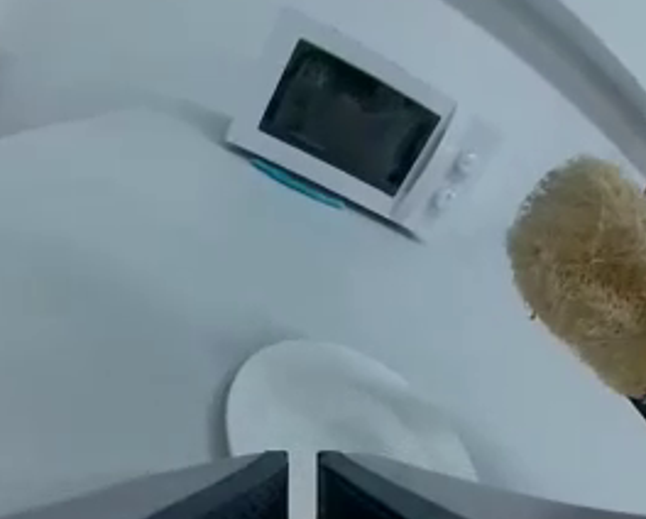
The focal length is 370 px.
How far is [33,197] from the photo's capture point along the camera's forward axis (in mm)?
227

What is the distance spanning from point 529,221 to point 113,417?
0.193m

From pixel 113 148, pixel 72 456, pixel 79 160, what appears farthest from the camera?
pixel 113 148

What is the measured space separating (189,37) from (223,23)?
0.104 meters

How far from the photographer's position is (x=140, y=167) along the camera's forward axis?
1.205 ft

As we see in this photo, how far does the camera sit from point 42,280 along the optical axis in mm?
172

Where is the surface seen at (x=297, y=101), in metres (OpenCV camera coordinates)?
(-0.040, -0.256, 0.573)

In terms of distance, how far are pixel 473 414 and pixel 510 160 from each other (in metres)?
1.061

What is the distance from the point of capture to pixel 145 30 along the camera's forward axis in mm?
888

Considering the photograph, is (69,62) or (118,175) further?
(69,62)

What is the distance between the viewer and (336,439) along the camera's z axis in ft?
0.580

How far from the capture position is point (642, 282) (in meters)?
0.117

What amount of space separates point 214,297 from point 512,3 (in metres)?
1.201

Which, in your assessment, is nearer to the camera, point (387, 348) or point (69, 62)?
point (387, 348)

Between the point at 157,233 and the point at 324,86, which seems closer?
the point at 157,233

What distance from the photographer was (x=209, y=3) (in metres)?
0.876

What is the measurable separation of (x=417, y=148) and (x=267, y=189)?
272 millimetres

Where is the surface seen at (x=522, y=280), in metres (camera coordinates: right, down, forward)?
(0.084, 0.008, 0.145)

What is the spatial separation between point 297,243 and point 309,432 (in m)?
0.249

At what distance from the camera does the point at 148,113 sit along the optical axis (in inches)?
22.89

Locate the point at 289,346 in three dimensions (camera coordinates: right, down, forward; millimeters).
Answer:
(-20, 53, 219)

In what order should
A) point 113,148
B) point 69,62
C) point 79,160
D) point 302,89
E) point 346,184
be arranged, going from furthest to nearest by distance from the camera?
1. point 69,62
2. point 346,184
3. point 302,89
4. point 113,148
5. point 79,160

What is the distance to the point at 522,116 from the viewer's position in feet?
3.435
